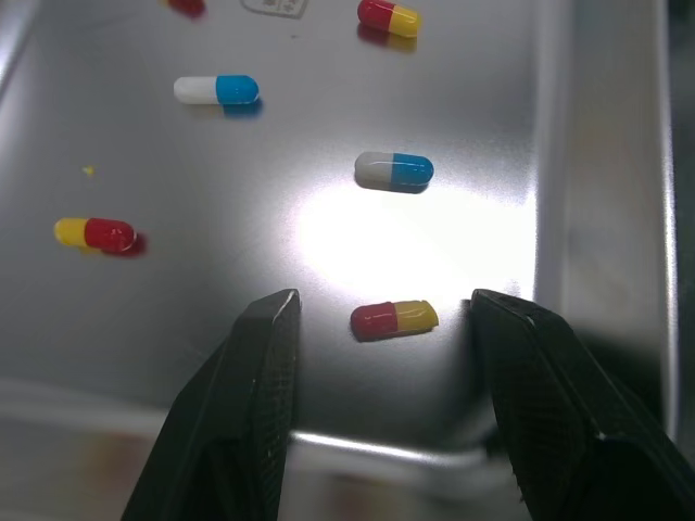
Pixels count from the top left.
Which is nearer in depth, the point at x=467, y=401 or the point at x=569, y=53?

The point at x=467, y=401.

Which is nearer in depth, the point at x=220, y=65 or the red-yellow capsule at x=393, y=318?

The red-yellow capsule at x=393, y=318.

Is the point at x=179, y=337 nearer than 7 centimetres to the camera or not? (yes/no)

No.

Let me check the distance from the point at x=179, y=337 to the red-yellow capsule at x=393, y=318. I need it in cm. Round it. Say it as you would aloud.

Five centimetres.

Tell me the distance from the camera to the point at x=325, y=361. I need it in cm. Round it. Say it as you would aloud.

Ten centimetres.

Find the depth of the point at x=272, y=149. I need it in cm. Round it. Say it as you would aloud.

Twelve centimetres.

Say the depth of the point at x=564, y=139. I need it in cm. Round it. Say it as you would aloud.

Twelve centimetres.

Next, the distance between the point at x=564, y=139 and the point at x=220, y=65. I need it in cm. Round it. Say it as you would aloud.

Ten centimetres.

